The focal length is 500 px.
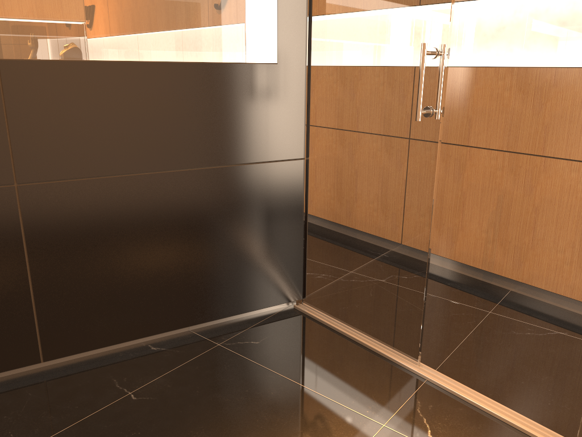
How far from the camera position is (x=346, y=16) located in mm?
2454

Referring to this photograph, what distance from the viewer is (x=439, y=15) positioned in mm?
2080

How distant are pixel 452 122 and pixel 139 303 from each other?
2.35 metres

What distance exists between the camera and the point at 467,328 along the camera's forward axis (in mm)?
2914

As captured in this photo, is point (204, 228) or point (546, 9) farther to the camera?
point (546, 9)

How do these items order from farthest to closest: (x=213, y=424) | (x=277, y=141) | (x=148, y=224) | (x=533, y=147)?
(x=533, y=147), (x=277, y=141), (x=148, y=224), (x=213, y=424)

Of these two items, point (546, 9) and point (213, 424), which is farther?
point (546, 9)

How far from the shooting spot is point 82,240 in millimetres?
2383

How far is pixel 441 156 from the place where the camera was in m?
3.58

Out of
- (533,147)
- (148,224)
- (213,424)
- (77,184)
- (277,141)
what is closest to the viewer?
(213,424)

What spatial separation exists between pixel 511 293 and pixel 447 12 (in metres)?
2.06

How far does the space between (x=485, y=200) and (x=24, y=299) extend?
2791 millimetres

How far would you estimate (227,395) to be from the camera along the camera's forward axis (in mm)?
2291

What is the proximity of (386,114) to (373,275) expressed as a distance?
822mm

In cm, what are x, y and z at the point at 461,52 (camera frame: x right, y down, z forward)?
(113, -110, 333)

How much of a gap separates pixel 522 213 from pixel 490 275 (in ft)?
1.75

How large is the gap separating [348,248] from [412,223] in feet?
1.54

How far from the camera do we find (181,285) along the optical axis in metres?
2.70

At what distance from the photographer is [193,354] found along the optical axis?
8.59 ft

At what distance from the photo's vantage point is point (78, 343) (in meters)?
2.50

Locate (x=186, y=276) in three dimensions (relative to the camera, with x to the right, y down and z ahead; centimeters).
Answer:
(-56, 31, 270)

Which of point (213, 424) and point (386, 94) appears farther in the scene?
point (386, 94)

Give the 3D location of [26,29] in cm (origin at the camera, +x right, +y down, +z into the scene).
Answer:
(-108, -77, 206)
